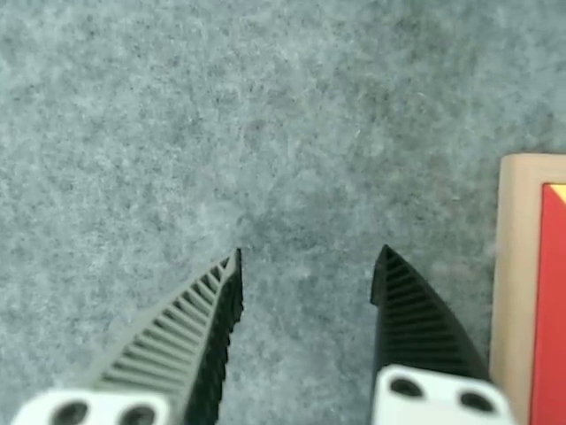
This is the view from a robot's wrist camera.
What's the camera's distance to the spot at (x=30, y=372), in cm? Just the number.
14.0
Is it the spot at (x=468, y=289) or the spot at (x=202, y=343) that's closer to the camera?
spot at (x=202, y=343)
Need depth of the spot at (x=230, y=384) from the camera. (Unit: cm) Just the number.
14.1
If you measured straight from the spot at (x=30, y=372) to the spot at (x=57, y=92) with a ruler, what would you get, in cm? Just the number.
9.8
